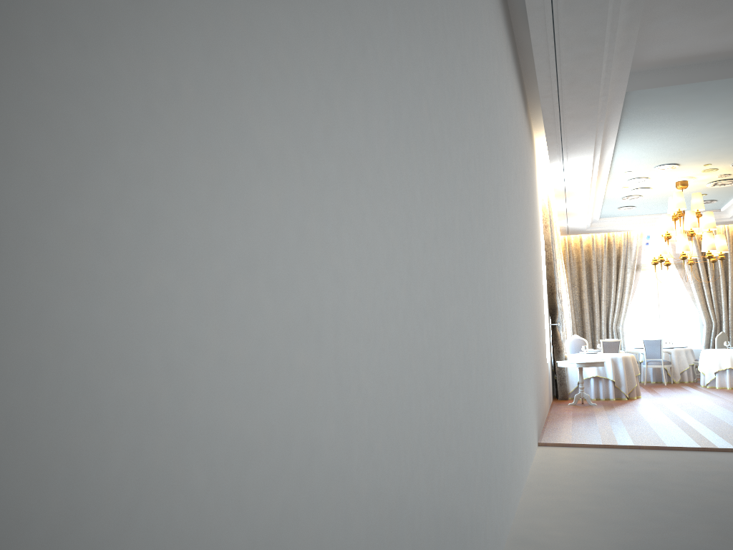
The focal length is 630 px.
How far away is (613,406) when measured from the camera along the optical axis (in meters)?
10.8

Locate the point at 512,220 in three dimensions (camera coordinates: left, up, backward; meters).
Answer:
(-1.30, 0.49, -5.63)

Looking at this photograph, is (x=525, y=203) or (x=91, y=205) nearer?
(x=91, y=205)

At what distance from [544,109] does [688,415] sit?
16.7ft

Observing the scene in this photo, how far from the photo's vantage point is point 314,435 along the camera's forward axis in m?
1.19

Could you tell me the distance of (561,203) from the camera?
542 inches

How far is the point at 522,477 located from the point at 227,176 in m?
4.95

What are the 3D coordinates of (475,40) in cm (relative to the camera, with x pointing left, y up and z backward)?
(-65, 139, -378)

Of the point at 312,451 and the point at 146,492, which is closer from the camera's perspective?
the point at 146,492

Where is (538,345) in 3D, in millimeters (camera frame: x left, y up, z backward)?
(-2310, -946, -8517)

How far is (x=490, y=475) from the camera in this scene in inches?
135

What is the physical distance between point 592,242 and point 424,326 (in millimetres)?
17092

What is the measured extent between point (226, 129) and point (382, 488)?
1012mm

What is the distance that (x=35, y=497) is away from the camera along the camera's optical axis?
58 centimetres

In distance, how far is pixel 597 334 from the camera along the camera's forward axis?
17642 mm

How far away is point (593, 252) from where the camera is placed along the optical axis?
17929 millimetres

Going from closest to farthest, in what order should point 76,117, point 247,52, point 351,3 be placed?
1. point 76,117
2. point 247,52
3. point 351,3

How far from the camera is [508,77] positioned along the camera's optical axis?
236 inches

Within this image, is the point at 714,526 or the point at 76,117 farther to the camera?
the point at 714,526

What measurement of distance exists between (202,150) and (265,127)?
0.21m

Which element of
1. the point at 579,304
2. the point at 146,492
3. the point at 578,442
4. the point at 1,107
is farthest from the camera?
the point at 579,304

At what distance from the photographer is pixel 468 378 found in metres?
2.90

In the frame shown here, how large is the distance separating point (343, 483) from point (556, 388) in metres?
11.9
